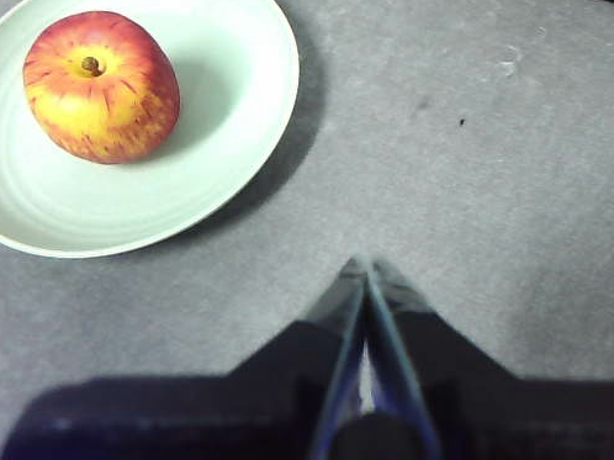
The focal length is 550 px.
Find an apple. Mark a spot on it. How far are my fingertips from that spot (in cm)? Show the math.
Where the fingertips would meet: at (366, 269), depth ≈ 13.4 cm
Apple: at (101, 86), depth ≈ 25.6 cm
Ahead = object depth − fingertip depth = 25.6 − 13.4 = 12.2 cm
Right of the fingertips ≈ -12.2 cm
Down from the fingertips ≈ -6.1 cm
Straight-line distance = √(ahead² + right² + down²) = √(12.2² + (-12.2)² + (-6.1)²) = 18.3 cm
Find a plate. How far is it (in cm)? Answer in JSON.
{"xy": [241, 90], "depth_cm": 32.7}
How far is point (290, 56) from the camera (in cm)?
31.5
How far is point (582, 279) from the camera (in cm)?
27.0
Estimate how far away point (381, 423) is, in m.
0.077
